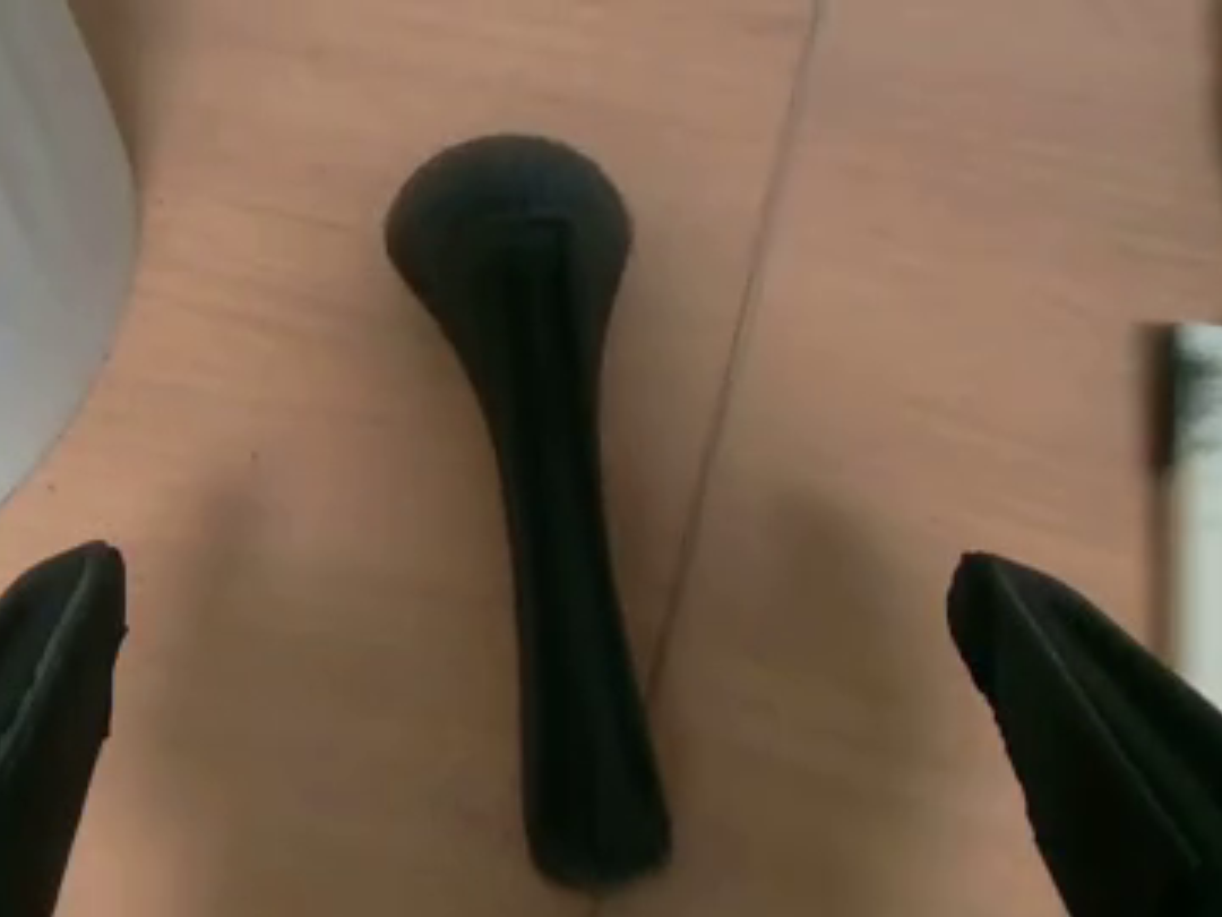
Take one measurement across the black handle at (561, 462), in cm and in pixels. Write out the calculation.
Real span ≈ 13.6 cm
Endpoints: (485, 141), (658, 868)
Apparent span = √((658 - 485)² + (868 - 141)²) = 747 px
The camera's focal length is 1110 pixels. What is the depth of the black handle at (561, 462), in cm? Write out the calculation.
Depth = focal length · real span / apparent span = 1110 · 13.6 / 747 = 20.2 cm
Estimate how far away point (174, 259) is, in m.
0.22
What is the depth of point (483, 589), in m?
0.20
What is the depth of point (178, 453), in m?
0.21
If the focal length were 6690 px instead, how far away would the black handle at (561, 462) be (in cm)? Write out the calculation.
Depth = focal length · real span / apparent span = 6690 · 13.6 / 747 = 121.8 cm
